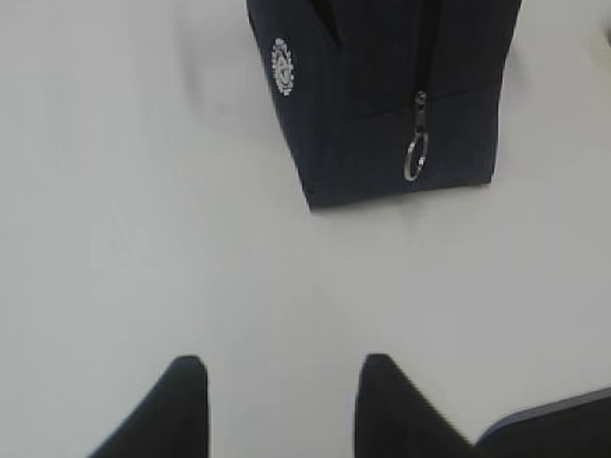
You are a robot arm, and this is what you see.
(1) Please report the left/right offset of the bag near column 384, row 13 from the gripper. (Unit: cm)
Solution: 4.9 cm right.
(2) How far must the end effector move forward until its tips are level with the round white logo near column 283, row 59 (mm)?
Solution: Approximately 311 mm.
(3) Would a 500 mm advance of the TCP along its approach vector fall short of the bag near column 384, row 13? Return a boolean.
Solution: False
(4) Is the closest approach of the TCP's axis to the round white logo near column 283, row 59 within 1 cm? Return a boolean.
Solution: False
